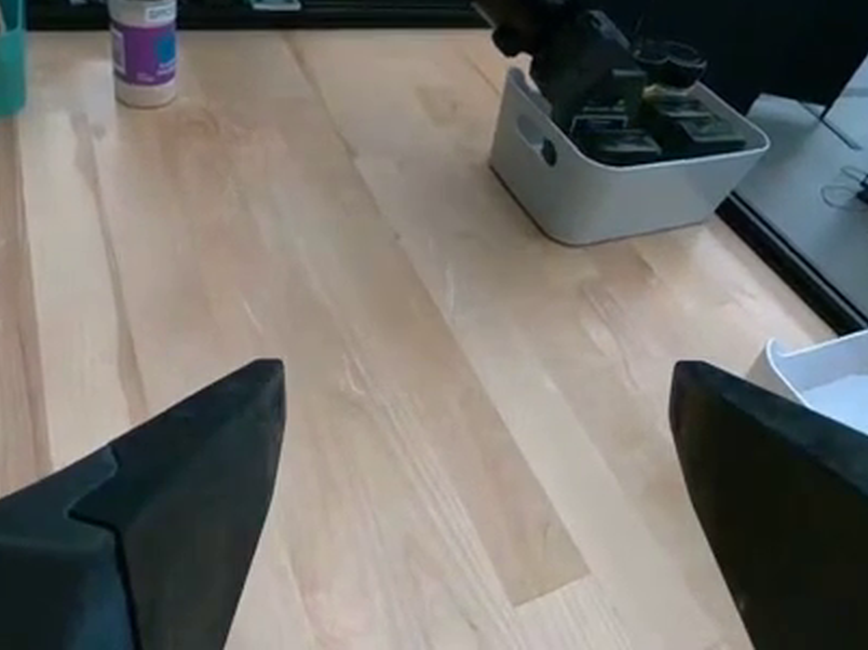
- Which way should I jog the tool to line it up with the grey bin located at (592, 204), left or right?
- right
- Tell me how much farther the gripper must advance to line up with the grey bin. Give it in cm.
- 39.7 cm
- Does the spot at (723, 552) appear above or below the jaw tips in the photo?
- below
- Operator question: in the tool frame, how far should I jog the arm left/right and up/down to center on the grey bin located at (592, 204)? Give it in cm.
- right by 11.8 cm, down by 8.2 cm
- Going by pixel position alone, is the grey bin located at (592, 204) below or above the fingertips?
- above
